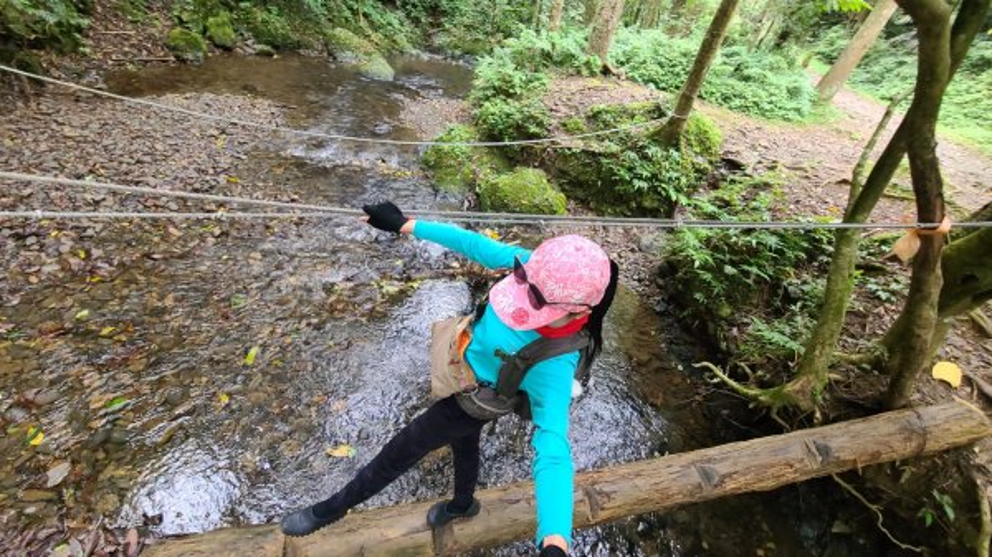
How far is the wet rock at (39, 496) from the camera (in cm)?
316.8
